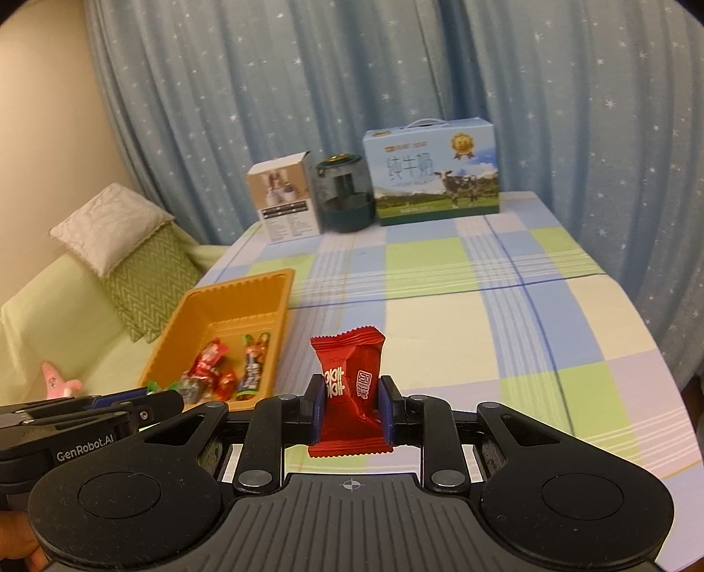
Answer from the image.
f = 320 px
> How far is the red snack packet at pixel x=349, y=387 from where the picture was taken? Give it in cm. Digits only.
13.0
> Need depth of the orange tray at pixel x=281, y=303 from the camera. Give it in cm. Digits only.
46.0
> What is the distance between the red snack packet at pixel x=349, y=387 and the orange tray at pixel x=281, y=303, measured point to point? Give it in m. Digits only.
0.346
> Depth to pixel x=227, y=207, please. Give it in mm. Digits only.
1333
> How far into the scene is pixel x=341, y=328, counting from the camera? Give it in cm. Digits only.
48.9
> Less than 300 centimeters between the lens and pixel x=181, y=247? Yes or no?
Yes.
